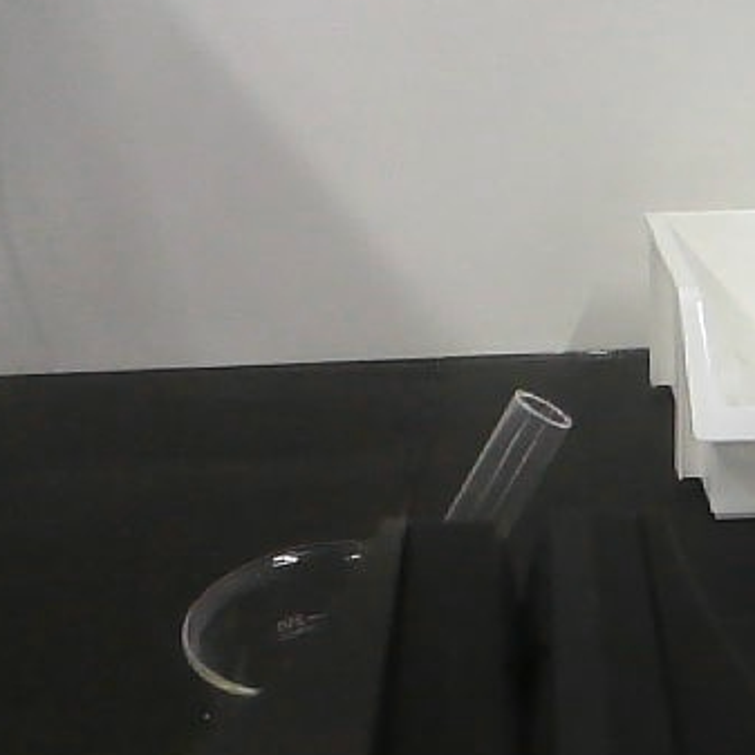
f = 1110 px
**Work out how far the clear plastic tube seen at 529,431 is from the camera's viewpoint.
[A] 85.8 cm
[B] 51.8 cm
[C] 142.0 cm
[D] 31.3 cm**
D

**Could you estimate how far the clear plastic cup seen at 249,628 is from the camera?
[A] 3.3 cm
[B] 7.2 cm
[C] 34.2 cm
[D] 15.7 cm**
C

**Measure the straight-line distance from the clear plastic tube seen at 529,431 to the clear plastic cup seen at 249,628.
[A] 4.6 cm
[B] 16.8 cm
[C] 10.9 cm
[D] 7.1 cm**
C

